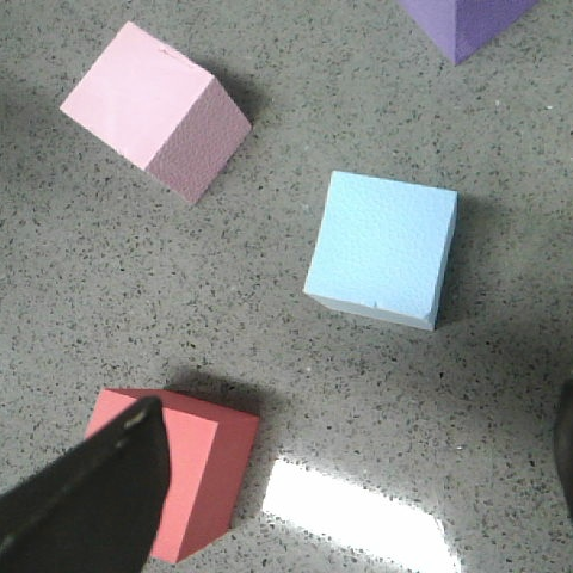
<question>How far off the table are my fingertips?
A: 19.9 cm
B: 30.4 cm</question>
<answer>A: 19.9 cm</answer>
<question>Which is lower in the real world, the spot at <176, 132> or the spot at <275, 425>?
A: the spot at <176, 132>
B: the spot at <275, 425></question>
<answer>B: the spot at <275, 425></answer>
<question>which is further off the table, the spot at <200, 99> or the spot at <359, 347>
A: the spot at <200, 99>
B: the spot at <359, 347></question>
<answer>A: the spot at <200, 99></answer>
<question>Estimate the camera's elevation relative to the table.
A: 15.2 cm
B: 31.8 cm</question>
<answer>B: 31.8 cm</answer>
